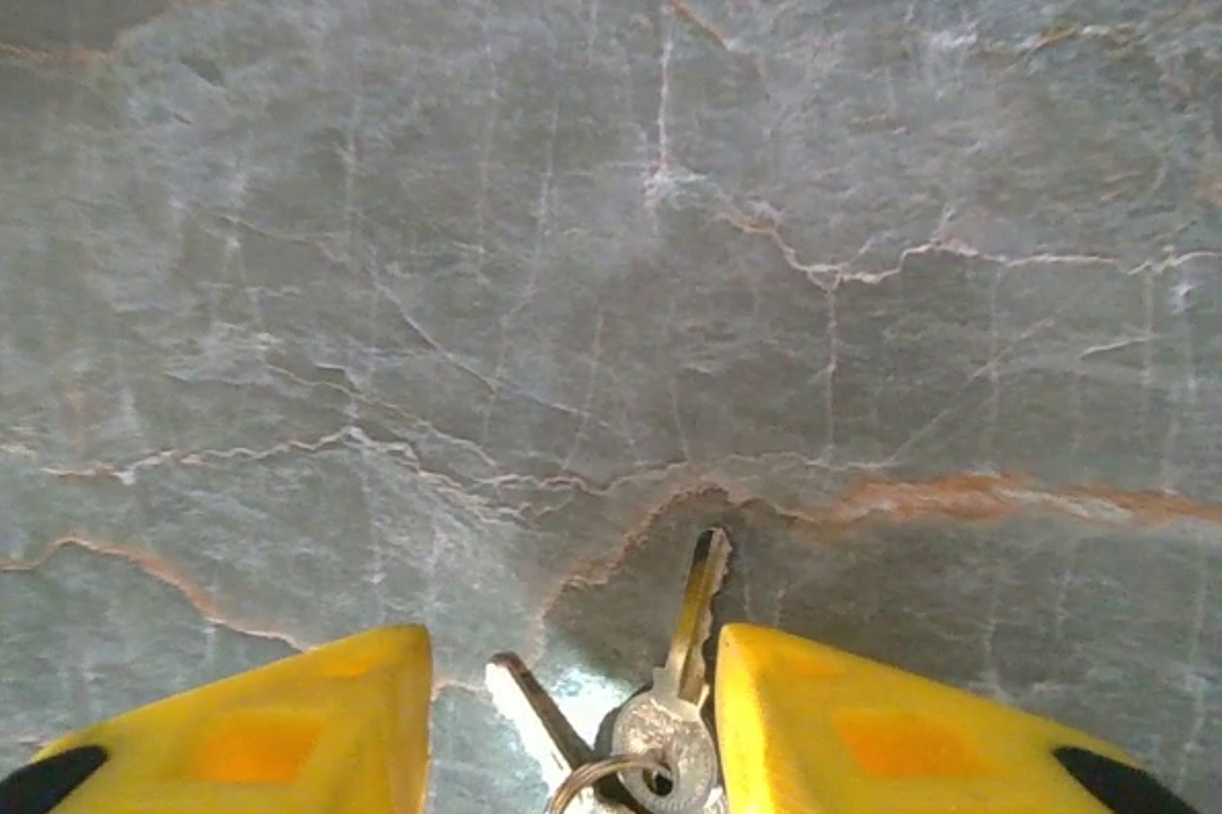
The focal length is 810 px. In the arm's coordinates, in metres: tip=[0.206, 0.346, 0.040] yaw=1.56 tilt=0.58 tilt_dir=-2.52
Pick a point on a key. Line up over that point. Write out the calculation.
Key: at (695, 611)
Going straight down, the gripper lands at: (632, 608)
Error right in the picture ≈ 0.009 m
Error up in the picture ≈ 0.001 m
Picture right, in the arm's axes = (cos(yaw), sin(yaw)) = (cos(1.56), sin(1.56)) = (0.011, 1.000)
Picture up, in the arm's axes = (-sin(yaw), cos(yaw)) = (-1.000, 0.011)
Move = error right * picture right + error up * picture up = 0.009 * (0.011, 1.000) + 0.001 * (-1.000, 0.011) = (-0.001, 0.009) m
Goal = tip + move = (0.206, 0.346) + (-0.001, 0.009) = (0.205, 0.355) m
Distance to move = sqrt((-0.001)^2 + 0.009^2) = 0.009 m
Lined up before the move (within 0.02 m)? 0.009 < 0.02, so yes
